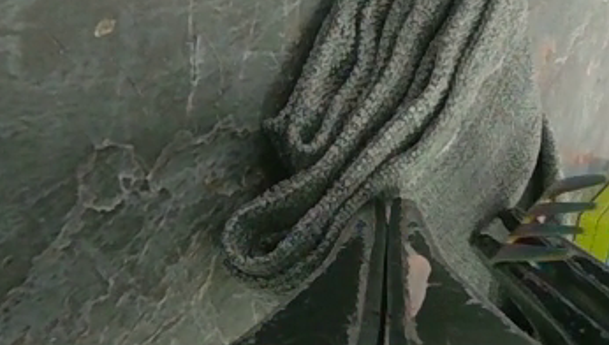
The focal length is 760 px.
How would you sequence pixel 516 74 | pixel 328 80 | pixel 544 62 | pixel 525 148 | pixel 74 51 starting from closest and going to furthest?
pixel 74 51 → pixel 328 80 → pixel 516 74 → pixel 525 148 → pixel 544 62

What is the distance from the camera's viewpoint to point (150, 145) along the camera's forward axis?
0.388 ft

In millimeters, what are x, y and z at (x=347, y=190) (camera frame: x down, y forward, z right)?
(3, 136, 8)

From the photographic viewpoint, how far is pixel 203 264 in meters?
0.138

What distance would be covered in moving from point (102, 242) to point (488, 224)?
11.2 cm

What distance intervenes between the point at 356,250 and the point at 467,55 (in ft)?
0.154

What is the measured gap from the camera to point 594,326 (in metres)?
0.180

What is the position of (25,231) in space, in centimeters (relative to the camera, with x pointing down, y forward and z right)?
(0.7, 10.4, -3.6)

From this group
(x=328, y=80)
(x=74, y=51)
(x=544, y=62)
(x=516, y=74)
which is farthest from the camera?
(x=544, y=62)

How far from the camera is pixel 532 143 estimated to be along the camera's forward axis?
0.198 metres

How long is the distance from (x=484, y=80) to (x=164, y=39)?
64mm

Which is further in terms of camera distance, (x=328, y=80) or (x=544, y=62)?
(x=544, y=62)

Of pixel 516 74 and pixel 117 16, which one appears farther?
pixel 516 74

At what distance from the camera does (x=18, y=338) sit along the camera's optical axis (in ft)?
0.356

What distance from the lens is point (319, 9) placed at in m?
0.145

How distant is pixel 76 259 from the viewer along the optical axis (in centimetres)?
11.3

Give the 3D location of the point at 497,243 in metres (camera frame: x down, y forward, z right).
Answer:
(0.019, 0.202, 0.052)

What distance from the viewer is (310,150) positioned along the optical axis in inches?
5.40

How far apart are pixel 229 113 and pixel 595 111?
0.300m

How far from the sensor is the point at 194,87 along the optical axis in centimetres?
12.2

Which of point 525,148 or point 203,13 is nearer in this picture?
point 203,13

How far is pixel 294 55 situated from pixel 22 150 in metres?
0.057

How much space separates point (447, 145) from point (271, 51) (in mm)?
38
